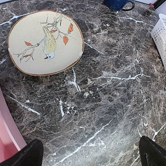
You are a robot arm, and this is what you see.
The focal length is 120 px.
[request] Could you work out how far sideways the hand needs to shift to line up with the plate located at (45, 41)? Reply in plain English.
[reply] Centering the tool tip on the plate located at (45, 41) calls for a sideways translation of 11.6 cm left.
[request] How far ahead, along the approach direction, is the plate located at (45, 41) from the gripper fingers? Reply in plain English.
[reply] The plate located at (45, 41) lies ahead of the gripper tips, along the gripper axis, by 23.6 cm.
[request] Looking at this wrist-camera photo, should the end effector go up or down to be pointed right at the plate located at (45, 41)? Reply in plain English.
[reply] To be aimed dead at the plate located at (45, 41), I should move in my camera view up.
